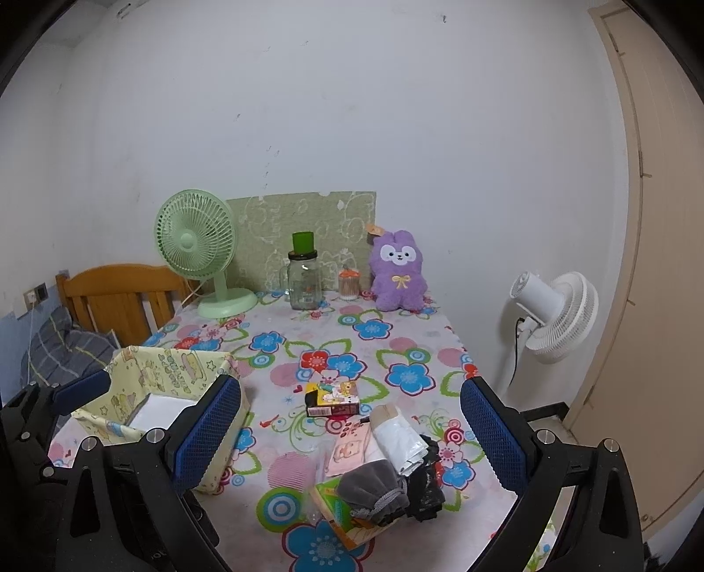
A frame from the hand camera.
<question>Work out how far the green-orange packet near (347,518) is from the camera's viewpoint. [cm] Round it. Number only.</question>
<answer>18</answer>
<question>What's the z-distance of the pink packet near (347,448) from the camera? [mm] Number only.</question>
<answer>259</answer>
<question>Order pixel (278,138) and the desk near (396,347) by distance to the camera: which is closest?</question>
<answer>desk near (396,347)</answer>
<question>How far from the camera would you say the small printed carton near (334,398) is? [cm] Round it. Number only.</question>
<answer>35</answer>
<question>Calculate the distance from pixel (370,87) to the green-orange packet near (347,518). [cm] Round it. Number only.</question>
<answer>87</answer>
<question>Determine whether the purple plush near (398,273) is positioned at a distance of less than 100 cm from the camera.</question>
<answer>yep</answer>
